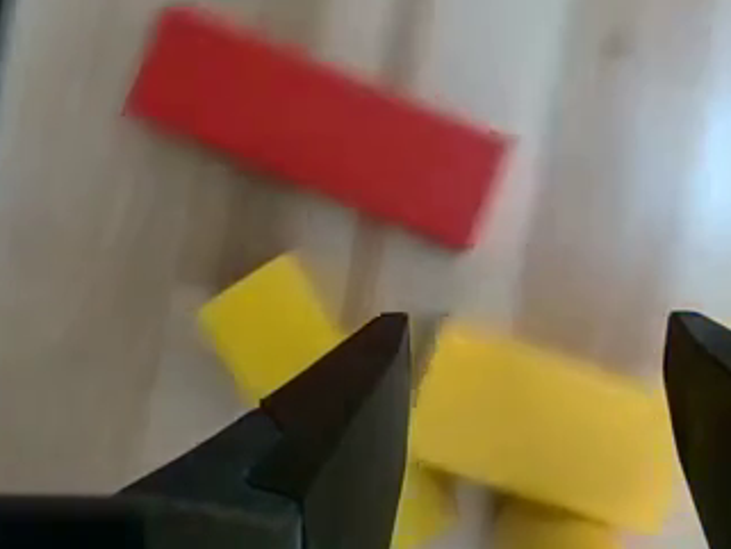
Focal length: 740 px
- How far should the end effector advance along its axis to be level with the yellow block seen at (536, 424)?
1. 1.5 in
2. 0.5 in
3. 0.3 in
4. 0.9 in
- 1. 1.5 in
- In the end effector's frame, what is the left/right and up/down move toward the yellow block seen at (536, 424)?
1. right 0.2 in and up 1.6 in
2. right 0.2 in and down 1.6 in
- 2. right 0.2 in and down 1.6 in
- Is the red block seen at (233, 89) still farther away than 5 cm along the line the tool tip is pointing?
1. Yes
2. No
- 1. Yes
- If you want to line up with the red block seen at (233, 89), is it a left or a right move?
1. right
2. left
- 2. left
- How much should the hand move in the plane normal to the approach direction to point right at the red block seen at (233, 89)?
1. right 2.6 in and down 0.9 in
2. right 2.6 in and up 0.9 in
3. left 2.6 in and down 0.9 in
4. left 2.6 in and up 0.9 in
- 4. left 2.6 in and up 0.9 in
